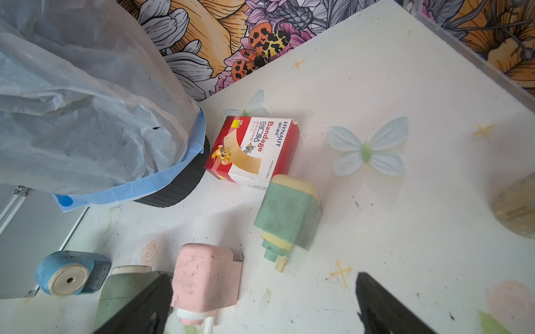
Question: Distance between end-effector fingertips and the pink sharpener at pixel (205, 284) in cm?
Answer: 13.5 centimeters

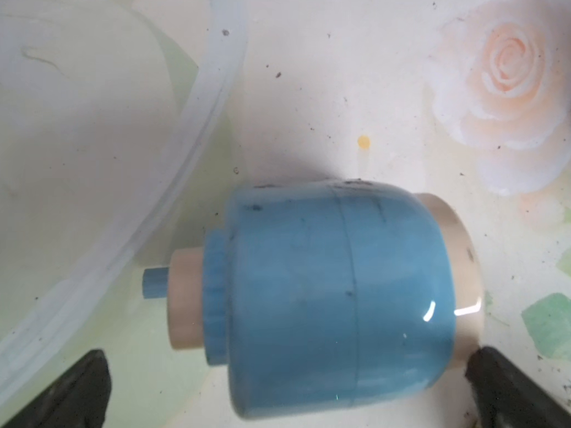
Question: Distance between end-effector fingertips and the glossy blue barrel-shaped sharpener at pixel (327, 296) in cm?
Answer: 2.5 centimeters

